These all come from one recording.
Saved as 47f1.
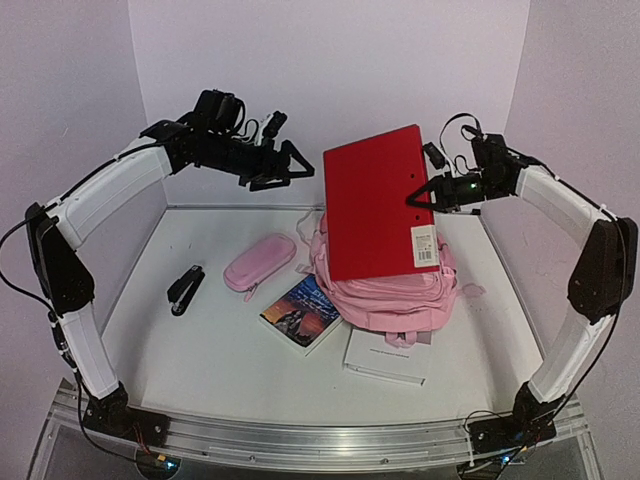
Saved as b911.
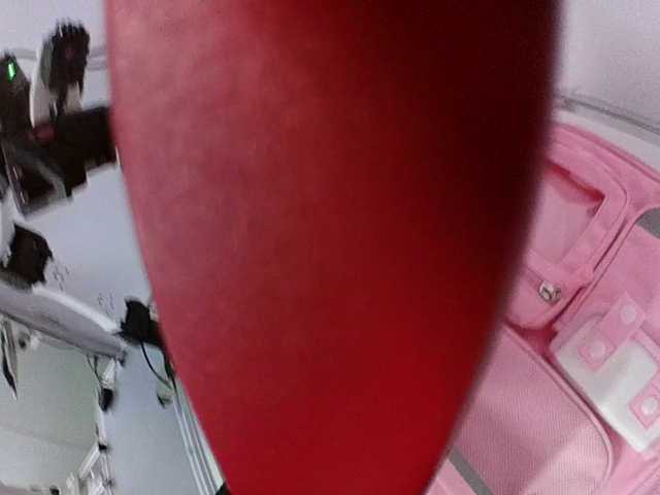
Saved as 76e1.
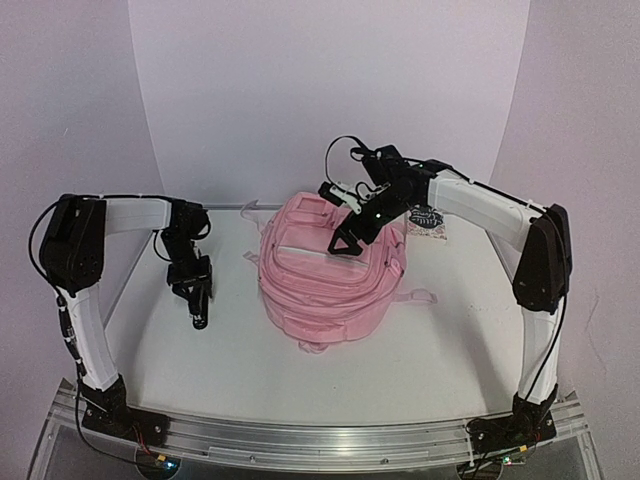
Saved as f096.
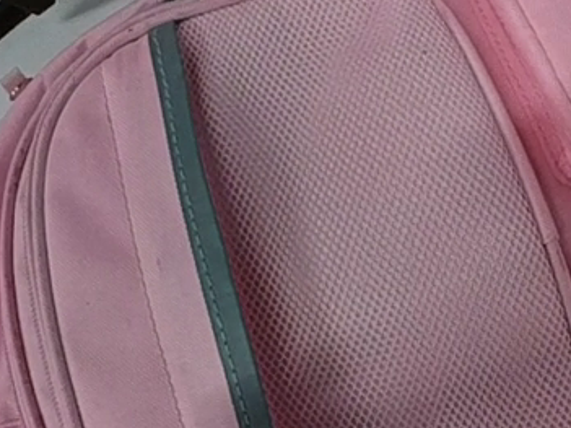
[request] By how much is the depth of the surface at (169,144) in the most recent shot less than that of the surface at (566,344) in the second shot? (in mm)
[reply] 50
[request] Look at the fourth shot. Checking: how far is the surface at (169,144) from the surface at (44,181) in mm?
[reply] 45
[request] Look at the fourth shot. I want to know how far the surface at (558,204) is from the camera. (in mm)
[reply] 152
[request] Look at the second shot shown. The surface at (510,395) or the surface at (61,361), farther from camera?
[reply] surface at (61,361)
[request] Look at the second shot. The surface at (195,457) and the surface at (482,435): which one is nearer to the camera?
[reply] surface at (482,435)
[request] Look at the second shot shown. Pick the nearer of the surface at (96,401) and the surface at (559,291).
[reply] surface at (559,291)
